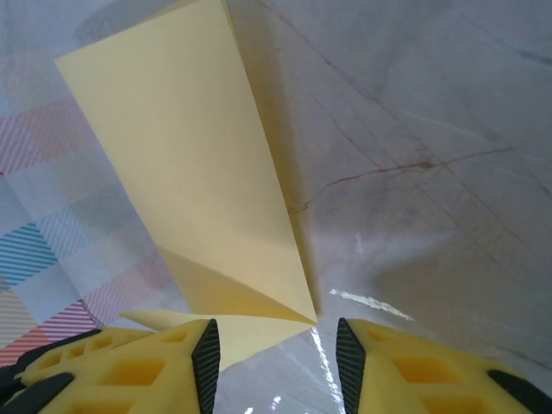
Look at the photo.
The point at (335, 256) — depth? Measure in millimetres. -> Looks like 96 millimetres.
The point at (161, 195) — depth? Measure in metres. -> About 0.148 metres from the camera.
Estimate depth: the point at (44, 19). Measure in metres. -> It's 0.150 metres away.
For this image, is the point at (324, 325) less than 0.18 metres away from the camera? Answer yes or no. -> yes
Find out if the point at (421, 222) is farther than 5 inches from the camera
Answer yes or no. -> no
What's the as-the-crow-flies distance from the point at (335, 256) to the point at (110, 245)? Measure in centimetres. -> Best guess: 22.6 centimetres.
